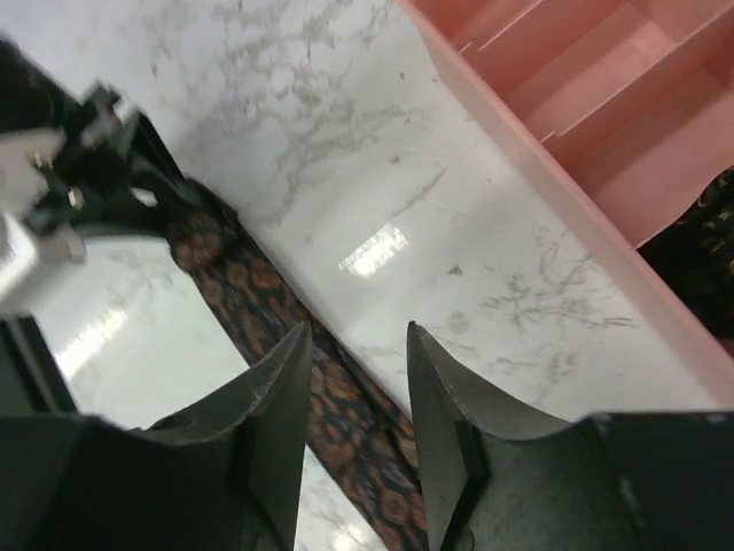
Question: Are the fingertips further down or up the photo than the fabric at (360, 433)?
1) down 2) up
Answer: 2

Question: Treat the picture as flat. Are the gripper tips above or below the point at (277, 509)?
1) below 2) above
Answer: 2

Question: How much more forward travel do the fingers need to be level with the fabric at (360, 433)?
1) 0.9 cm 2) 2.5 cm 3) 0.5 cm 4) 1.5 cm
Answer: 2

